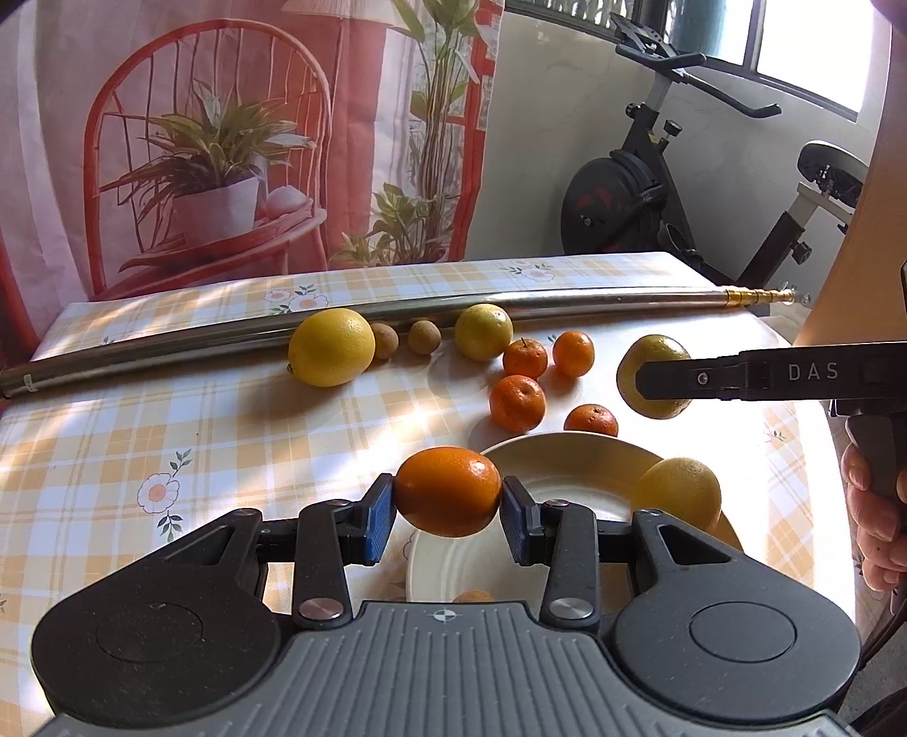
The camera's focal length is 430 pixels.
(1) Could you tell me the width of the large lemon in mm?
Solution: The large lemon: about 61 millimeters.
(2) What width must the gripper clear to close on the yellow citrus in mm?
Solution: My estimate is 48 millimeters.
(3) Which one is more distant from the lens: the cream plate or the long metal pole?
Solution: The long metal pole, by depth.
(4) nearer the camera? the exercise bike or the large lemon
Solution: The closer one is the large lemon.
(5) How far is the yellow citrus from me, looking through this camera in mm?
Solution: It's about 325 millimeters away.
